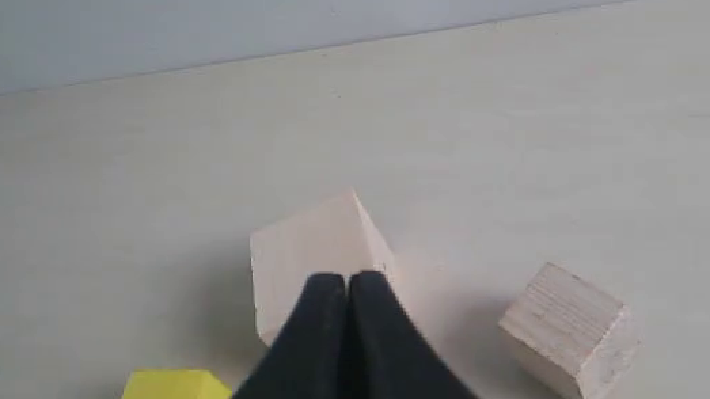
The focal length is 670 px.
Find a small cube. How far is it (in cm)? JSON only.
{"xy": [572, 335], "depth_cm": 35.0}
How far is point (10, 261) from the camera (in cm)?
70.3
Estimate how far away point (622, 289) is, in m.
0.409
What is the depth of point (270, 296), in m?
0.415
